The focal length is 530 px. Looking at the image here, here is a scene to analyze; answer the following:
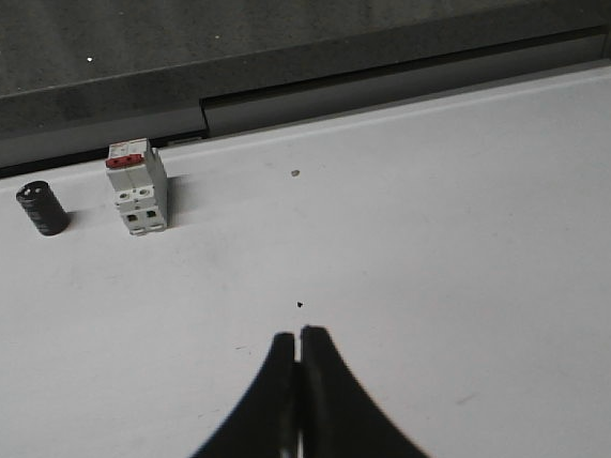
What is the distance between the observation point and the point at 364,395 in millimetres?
86

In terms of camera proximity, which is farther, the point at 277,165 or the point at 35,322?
the point at 277,165

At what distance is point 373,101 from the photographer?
23.74 inches

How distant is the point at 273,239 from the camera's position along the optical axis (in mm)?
469

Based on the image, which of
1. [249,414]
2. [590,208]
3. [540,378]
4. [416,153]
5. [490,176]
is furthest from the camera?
[416,153]

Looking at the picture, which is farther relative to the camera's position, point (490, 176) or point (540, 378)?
point (490, 176)

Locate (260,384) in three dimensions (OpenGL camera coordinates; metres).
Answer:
(-0.008, -0.026, -0.089)

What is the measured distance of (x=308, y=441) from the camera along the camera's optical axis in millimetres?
93

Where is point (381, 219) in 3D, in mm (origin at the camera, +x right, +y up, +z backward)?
(68, 8, -472)

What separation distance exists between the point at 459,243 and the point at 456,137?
0.151 meters

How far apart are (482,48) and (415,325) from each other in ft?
1.148

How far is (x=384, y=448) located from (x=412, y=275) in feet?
1.179

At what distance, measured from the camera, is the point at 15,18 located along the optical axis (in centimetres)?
65.6

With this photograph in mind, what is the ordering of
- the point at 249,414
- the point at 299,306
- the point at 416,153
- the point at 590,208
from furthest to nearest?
the point at 416,153 → the point at 590,208 → the point at 299,306 → the point at 249,414

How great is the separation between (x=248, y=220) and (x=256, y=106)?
6.14 inches

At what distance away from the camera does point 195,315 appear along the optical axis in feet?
1.370

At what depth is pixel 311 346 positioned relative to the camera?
0.105 meters

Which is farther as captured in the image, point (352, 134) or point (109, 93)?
point (352, 134)

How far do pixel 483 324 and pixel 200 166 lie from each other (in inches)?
12.83

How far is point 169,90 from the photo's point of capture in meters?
0.533

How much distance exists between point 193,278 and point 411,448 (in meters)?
0.390

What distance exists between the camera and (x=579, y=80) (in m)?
0.589

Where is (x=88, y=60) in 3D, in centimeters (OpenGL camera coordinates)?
(-22.6, 17.5, -54.7)
